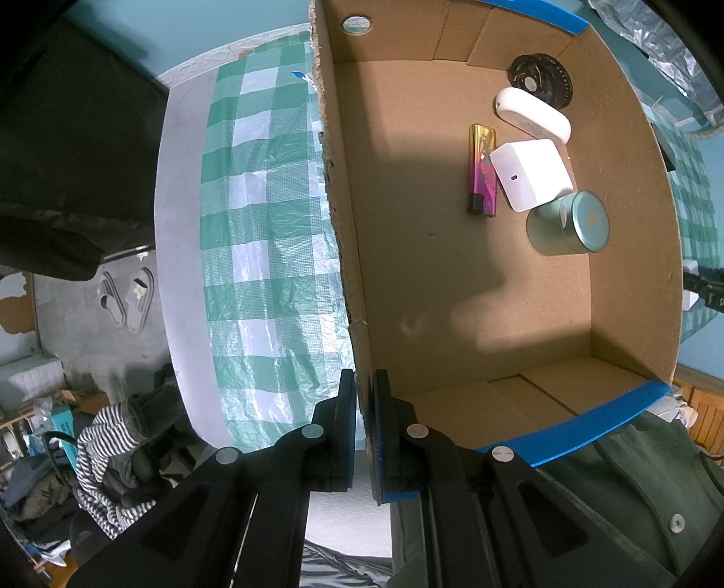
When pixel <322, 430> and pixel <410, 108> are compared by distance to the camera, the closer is pixel <322, 430>.
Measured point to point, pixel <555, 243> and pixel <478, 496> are 18.2 cm apart.
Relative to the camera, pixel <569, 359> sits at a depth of 20.4 cm.
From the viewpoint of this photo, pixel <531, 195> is 16.1 cm away.
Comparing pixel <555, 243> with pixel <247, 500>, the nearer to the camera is pixel <247, 500>.
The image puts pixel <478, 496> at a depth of 6.2 cm.
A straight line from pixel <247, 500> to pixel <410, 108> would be 26.4 cm long.
